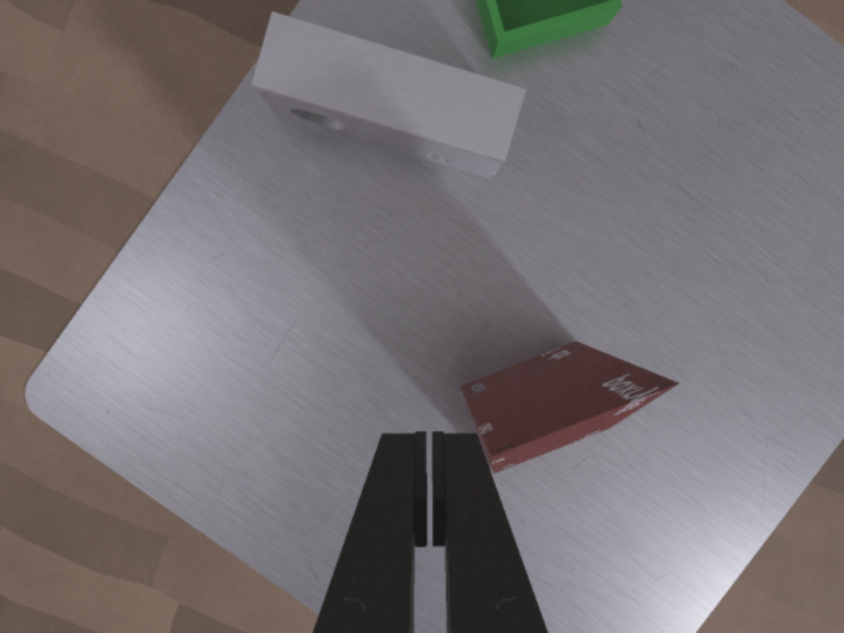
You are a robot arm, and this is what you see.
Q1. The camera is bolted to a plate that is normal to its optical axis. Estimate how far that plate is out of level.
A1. Approximately 3°.

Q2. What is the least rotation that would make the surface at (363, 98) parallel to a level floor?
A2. Approximately 0°.

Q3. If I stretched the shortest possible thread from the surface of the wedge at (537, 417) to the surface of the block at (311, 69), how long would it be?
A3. Approximately 7.4 cm.

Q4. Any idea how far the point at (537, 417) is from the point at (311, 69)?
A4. Approximately 14.0 cm.

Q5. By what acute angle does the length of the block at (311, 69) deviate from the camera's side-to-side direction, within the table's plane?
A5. Approximately 16°.

